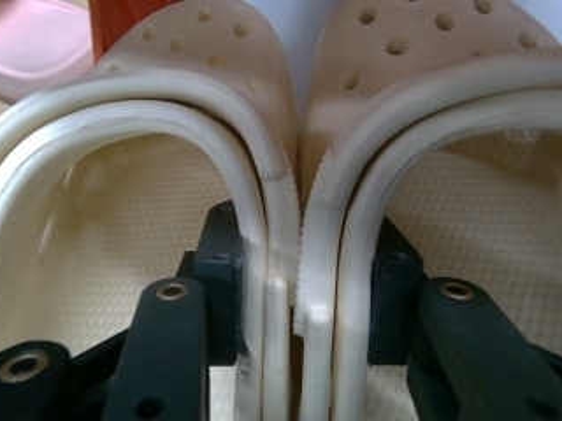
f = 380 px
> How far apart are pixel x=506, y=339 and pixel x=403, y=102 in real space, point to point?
Approximately 4.5 cm.
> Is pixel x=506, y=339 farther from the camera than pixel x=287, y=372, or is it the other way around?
Pixel x=287, y=372.
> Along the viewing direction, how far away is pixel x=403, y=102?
Approximately 7.4 cm.
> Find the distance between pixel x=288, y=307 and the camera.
Approximately 8.3 cm.
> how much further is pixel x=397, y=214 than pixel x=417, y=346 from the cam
Approximately 6.4 cm.
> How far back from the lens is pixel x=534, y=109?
Approximately 7.4 cm.
